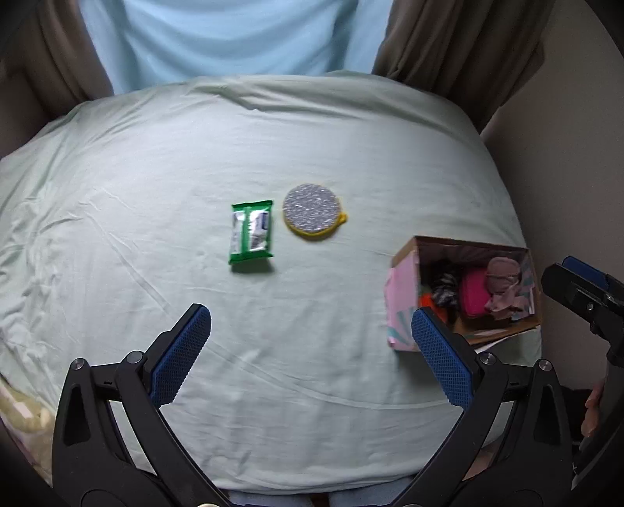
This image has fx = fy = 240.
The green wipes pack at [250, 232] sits 0.372 m from the camera.
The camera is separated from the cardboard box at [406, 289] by 0.321 m.
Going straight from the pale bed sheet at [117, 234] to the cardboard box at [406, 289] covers 0.528 m.
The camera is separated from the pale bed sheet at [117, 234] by 0.359 m.
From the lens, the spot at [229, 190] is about 0.426 m away.
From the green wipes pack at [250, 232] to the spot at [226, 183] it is 0.133 m.
